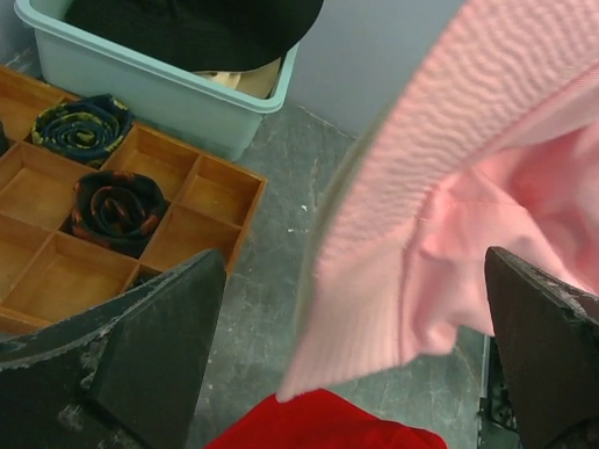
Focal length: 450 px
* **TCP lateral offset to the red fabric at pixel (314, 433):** 0.03 meters to the left.
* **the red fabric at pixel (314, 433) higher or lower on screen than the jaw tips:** Lower.
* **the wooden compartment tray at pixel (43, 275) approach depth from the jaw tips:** 0.14 meters.
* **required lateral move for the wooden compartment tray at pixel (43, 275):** Left.
